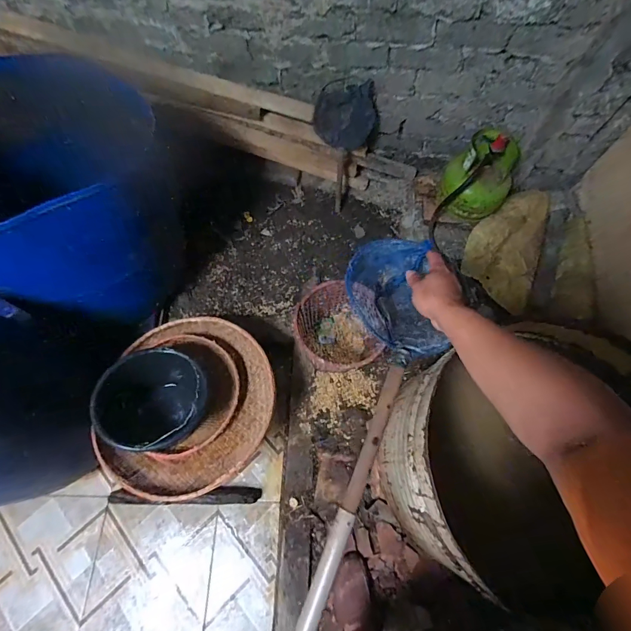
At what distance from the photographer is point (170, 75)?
129.3 centimetres

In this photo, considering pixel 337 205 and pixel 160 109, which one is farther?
pixel 337 205

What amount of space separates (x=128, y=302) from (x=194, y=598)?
1.062 m

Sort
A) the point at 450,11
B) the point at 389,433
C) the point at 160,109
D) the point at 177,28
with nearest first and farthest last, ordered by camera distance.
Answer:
1. the point at 389,433
2. the point at 450,11
3. the point at 177,28
4. the point at 160,109

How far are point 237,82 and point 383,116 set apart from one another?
1.862 ft

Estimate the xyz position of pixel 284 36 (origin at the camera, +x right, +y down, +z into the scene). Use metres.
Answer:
(-0.103, -0.915, 1.155)

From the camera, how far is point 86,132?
1.276 meters

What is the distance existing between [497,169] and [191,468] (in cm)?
146.8

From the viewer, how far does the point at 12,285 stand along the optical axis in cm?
106.4

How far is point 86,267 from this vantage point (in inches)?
48.32

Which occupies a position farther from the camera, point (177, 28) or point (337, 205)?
point (337, 205)

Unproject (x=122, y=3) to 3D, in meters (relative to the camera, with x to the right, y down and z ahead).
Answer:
(-0.600, -0.972, 1.098)

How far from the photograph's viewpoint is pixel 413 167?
62.15 inches

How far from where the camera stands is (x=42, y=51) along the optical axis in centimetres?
122.5

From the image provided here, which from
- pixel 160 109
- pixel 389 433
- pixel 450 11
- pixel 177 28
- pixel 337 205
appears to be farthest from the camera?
pixel 337 205

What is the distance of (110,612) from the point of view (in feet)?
3.842

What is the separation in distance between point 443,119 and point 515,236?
0.572m

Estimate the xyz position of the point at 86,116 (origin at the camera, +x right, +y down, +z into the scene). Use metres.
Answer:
(-0.809, -0.702, 1.245)

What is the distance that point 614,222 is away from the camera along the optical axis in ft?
4.782

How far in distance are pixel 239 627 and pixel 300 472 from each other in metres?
0.532

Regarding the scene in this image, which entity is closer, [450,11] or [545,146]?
[450,11]

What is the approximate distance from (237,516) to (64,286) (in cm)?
100.4

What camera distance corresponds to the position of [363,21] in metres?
1.092
